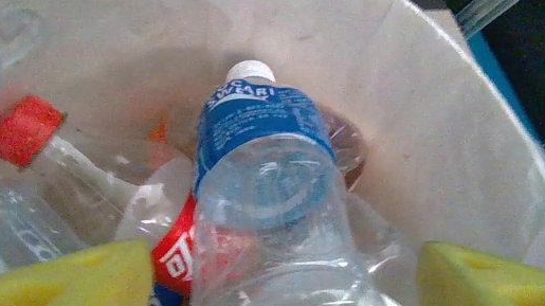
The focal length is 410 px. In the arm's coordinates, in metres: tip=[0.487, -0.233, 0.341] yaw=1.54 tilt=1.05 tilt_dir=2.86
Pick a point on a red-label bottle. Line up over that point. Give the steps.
Red-label bottle: at (184, 250)
Spot straight below the gripper: (233, 280)
Gap right in the picture ≈ -0.002 m
Gap up in the picture ≈ 0.022 m
Picture right, in the arm's axes = (cos(yaw), sin(yaw)) = (cos(1.54), sin(1.54)) = (0.031, 1.000)
Picture up, in the arm's axes = (-sin(yaw), cos(yaw)) = (-1.000, 0.031)
Move = gap right · picture right + gap up · picture up = -0.002 · (0.031, 1.000) + 0.022 · (-1.000, 0.031) = (-0.022, -0.001) m
New position = tip + move = (0.487, -0.233) + (-0.022, -0.001) = (0.465, -0.234) m
Distance to move = √((-0.022)² + (-0.001)²) = 0.022 m
Lined up to begin with (within 0.02 m)? 0.022 ≥ 0.02, so no
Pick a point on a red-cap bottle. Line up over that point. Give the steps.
Red-cap bottle: at (23, 129)
Spot straight below the gripper: (233, 280)
Gap right in the picture ≈ -0.079 m
Gap up in the picture ≈ 0.062 m
Picture right, in the arm's axes = (cos(yaw), sin(yaw)) = (cos(1.54), sin(1.54)) = (0.031, 1.000)
Picture up, in the arm's axes = (-sin(yaw), cos(yaw)) = (-1.000, 0.031)
Move = gap right · picture right + gap up · picture up = -0.079 · (0.031, 1.000) + 0.062 · (-1.000, 0.031) = (-0.064, -0.077) m
New position = tip + move = (0.487, -0.233) + (-0.064, -0.077) = (0.423, -0.310) m
Distance to move = √((-0.064)² + (-0.077)²) = 0.100 m
Lined up to begin with (within 0.02 m)? 0.100 ≥ 0.02, so no
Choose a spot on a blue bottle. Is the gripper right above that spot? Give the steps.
Blue bottle: at (261, 142)
Spot straight below the gripper: (233, 280)
Gap right in the picture ≈ 0.011 m
Gap up in the picture ≈ 0.053 m
Picture right, in the arm's axes = (cos(yaw), sin(yaw)) = (cos(1.54), sin(1.54)) = (0.031, 1.000)
Picture up, in the arm's axes = (-sin(yaw), cos(yaw)) = (-1.000, 0.031)
Move = gap right · picture right + gap up · picture up = 0.011 · (0.031, 1.000) + 0.053 · (-1.000, 0.031) = (-0.053, 0.013) m
New position = tip + move = (0.487, -0.233) + (-0.053, 0.013) = (0.434, -0.220) m
Distance to move = √((-0.053)² + 0.013²) = 0.055 m
Lined up (within 0.02 m)? 0.055 ≥ 0.02, so no
